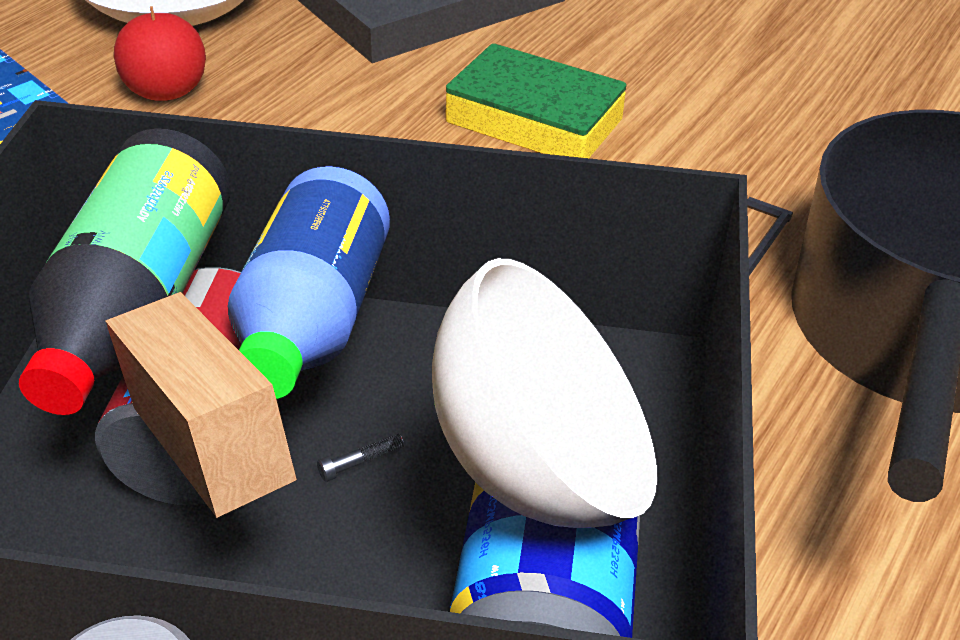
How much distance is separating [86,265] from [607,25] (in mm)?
572

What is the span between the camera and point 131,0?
1.01 m

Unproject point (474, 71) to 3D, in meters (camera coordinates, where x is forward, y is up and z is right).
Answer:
(0.881, 0.183, -0.004)

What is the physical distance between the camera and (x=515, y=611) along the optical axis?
0.49m

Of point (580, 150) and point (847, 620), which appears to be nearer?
point (847, 620)

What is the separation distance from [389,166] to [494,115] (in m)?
0.21

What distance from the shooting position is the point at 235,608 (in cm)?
44.8

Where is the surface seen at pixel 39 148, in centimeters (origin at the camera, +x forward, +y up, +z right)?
(68.3, 9.8, -25.1)

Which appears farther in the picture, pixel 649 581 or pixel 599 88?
pixel 599 88

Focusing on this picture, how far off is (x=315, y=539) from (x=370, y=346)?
0.14m

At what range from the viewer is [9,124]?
84.6 centimetres

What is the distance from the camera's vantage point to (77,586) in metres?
0.46

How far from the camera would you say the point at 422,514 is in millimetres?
616

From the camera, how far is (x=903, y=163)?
30.01 inches

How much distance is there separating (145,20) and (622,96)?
0.35 metres

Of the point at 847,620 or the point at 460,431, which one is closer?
the point at 460,431

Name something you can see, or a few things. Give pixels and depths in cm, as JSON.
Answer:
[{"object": "hex key", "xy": [773, 230], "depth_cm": 79.1}, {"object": "bowl", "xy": [546, 398], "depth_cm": 55.0}]

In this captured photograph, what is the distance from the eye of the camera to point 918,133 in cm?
74.8
